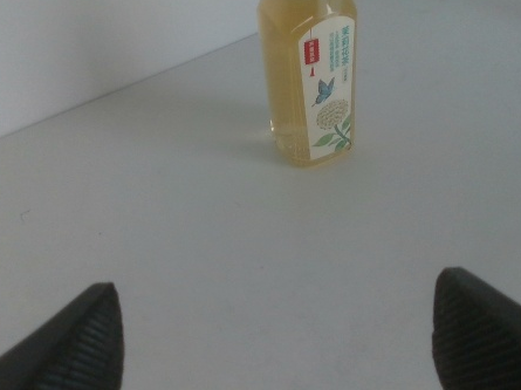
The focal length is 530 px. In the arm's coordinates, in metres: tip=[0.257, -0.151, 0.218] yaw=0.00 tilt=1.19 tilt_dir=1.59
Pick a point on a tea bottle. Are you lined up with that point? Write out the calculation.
Tea bottle: at (310, 75)
Going straight down, the gripper lands: below the picture
Gap right in the picture ≈ 0.025 m
Gap up in the picture ≈ 0.242 m
Picture right, in the arm's axes = (cos(yaw), sin(yaw)) = (cos(0.00), sin(0.00)) = (1.000, 0.000)
Picture up, in the arm's axes = (-sin(yaw), cos(yaw)) = (0.000, 1.000)
Move = gap right × picture right + gap up × picture up = 0.025 × (1.000, 0.000) + 0.242 × (0.000, 1.000) = (0.025, 0.242) m
Target = tip + move = (0.257, -0.151) + (0.025, 0.242) = (0.282, 0.091) m
Distance to move = √(0.025² + 0.242²) = 0.243 m
Lined up (within 0.02 m)? 0.243 ≥ 0.02, so no
